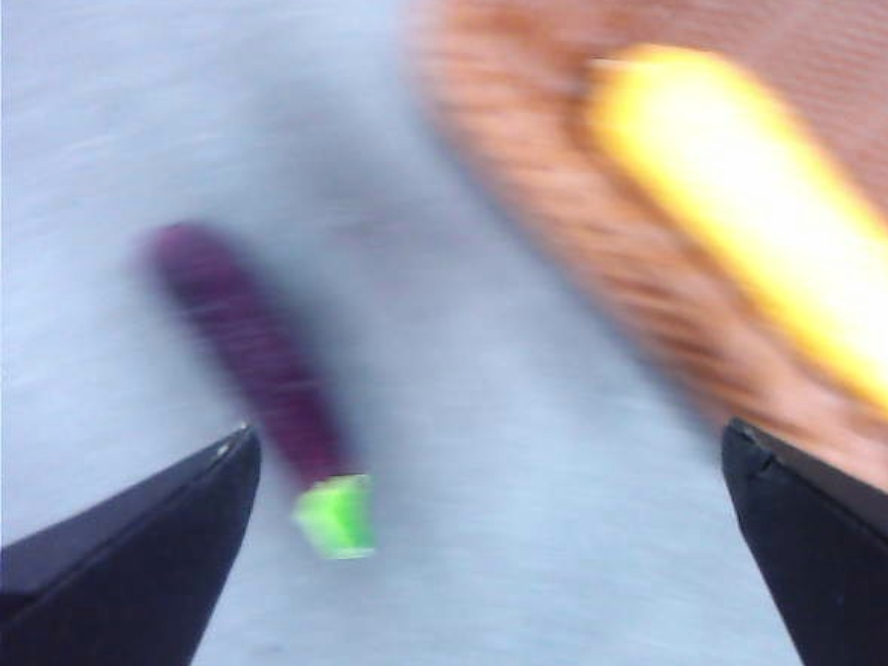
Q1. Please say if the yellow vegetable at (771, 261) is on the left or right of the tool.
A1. right

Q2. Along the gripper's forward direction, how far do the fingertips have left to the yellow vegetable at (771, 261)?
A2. 17 centimetres

